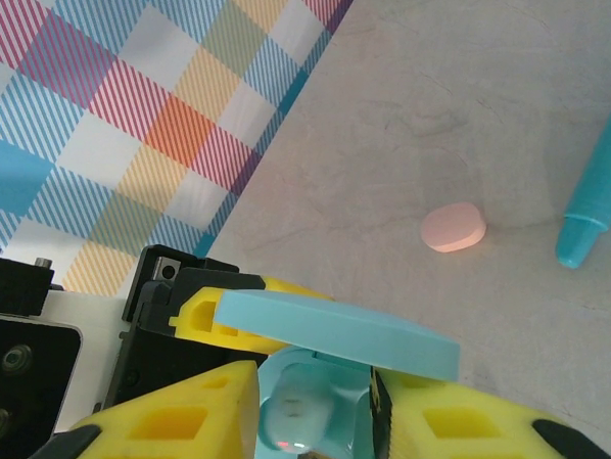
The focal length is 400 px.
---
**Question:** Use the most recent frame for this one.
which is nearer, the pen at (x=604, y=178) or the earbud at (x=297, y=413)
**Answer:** the earbud

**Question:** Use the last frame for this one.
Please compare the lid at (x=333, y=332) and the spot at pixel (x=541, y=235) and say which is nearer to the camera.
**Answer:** the lid at (x=333, y=332)

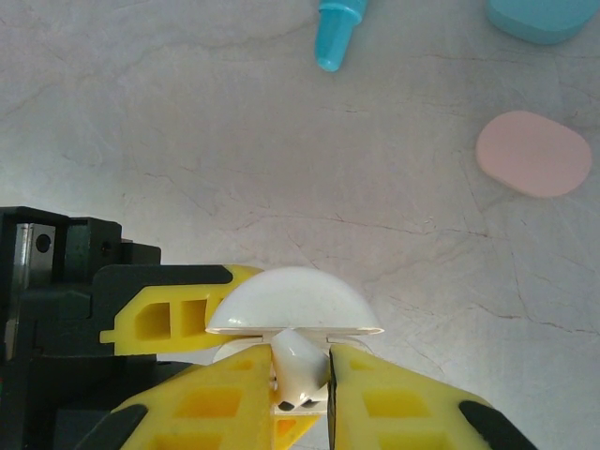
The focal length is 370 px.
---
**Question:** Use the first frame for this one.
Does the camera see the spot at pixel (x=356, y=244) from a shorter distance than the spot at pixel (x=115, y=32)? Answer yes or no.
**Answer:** yes

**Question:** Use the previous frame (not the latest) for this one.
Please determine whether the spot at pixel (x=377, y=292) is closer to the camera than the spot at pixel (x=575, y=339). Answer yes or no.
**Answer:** no

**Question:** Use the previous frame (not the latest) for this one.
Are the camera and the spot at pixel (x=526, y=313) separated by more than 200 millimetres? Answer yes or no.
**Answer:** yes

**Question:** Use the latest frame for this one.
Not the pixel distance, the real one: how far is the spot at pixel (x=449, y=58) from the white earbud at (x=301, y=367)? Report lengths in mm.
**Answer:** about 238 millimetres

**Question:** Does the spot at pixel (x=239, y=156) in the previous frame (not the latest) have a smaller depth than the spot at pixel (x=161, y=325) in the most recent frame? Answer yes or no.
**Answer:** no

